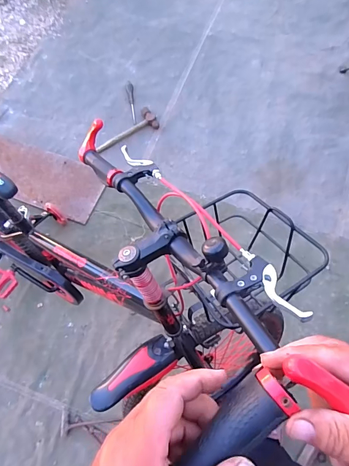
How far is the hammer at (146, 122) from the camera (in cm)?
153.1
